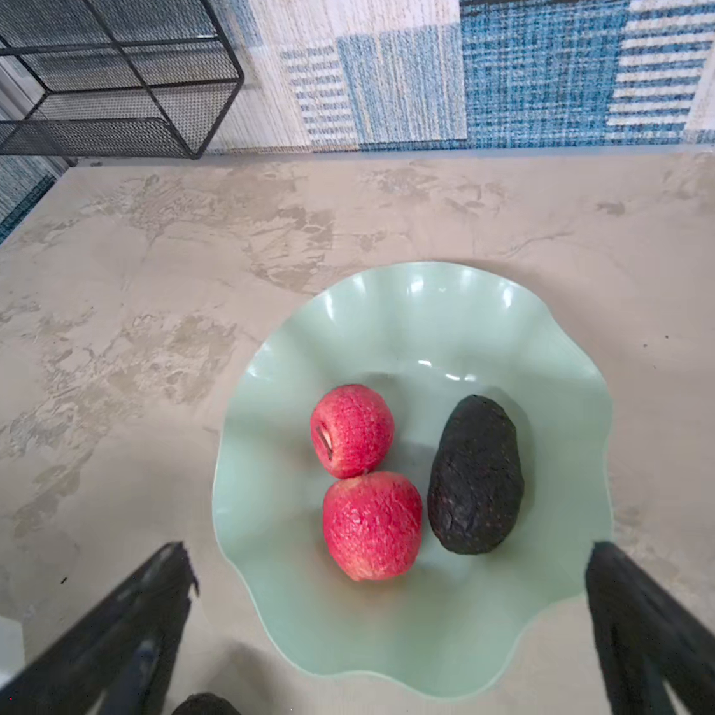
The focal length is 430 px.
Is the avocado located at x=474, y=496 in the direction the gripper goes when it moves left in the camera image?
no

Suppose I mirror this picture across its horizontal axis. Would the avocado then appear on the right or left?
right

